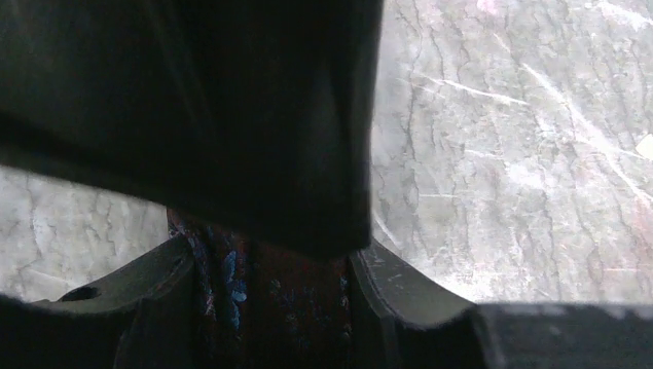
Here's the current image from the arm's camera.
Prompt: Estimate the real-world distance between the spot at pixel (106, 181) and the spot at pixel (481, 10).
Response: 15.6 centimeters

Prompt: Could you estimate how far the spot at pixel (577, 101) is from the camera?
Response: 17.0 centimeters

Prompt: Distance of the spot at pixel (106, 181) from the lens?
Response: 6.0 centimeters

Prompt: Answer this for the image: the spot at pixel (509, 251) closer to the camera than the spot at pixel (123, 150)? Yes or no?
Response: No

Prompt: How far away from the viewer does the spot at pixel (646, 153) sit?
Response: 17.0 centimeters

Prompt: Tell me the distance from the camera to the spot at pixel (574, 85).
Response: 17.0 centimeters

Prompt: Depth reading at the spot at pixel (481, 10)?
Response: 16.9 centimeters

